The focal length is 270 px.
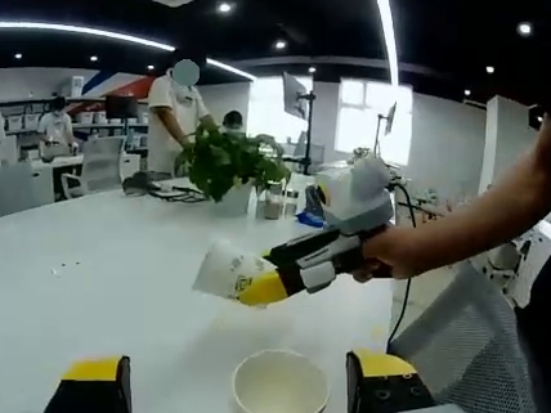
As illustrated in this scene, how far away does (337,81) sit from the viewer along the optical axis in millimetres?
5382

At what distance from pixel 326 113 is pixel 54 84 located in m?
5.459

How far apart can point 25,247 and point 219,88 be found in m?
6.636

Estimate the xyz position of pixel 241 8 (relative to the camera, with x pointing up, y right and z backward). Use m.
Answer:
(3.002, -0.381, -3.296)

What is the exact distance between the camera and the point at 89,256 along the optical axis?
499mm

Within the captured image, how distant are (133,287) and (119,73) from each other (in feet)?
20.378

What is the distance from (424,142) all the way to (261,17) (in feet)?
12.156

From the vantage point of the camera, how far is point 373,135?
16.815 ft

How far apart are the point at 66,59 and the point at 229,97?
12.734 feet

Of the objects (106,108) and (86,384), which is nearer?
(86,384)

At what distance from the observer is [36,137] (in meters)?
3.269

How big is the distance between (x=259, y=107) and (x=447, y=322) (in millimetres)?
6137

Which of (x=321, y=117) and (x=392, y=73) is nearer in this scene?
(x=392, y=73)

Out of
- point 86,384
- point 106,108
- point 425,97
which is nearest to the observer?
point 86,384

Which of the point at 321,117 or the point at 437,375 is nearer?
the point at 437,375

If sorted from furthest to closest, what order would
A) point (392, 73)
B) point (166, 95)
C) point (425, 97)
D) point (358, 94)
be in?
point (358, 94), point (425, 97), point (392, 73), point (166, 95)

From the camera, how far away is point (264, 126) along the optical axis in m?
5.857

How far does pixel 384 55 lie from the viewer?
4.239 m

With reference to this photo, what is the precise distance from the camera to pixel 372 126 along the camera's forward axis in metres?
5.136

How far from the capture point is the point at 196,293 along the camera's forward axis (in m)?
0.447

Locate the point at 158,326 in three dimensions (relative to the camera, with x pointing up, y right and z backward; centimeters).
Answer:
(-17.5, -16.7, -34.5)

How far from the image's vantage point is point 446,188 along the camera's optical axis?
15.078ft

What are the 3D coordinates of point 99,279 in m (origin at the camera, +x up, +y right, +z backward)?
(-0.136, -0.329, -0.424)
